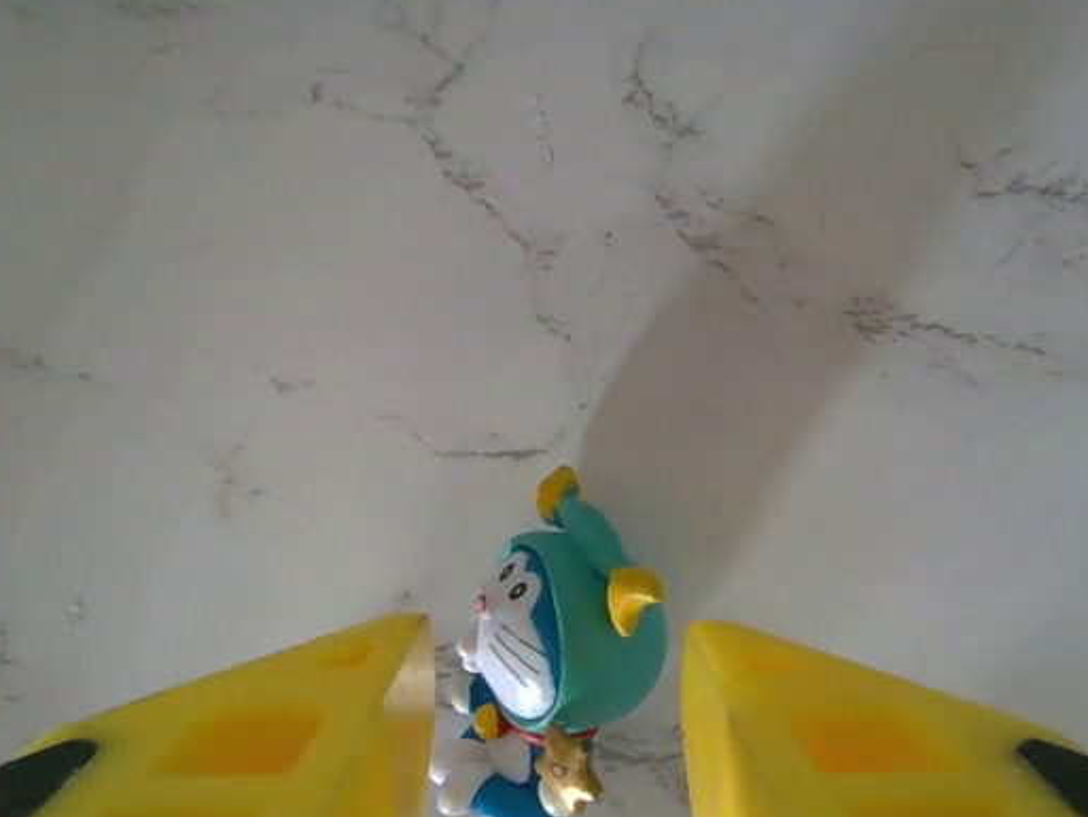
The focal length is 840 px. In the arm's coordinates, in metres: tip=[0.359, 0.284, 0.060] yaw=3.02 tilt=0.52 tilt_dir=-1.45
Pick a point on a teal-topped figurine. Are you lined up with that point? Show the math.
Teal-topped figurine: pixel (565, 648)
Going straight down, the gripper lands at: (577, 619)
Gap right in the picture ≈ -0.002 m
Gap up in the picture ≈ -0.003 m
Picture right, in the arm's axes = (cos(yaw), sin(yaw)) = (cos(3.02), sin(3.02)) = (-0.993, 0.121)
Picture up, in the arm's axes = (-sin(yaw), cos(yaw)) = (-0.121, -0.993)
Move = gap right * picture right + gap up * picture up = -0.002 * (-0.993, 0.121) + (-0.003) * (-0.121, -0.993) = (0.002, 0.003) m
Target = tip + move = (0.359, 0.284) + (0.002, 0.003) = (0.361, 0.287) m
Length of the move = sqrt(0.002^2 + 0.003^2) = 0.004 m
Lined up (within 0.02 m)? 0.004 < 0.02, so yes
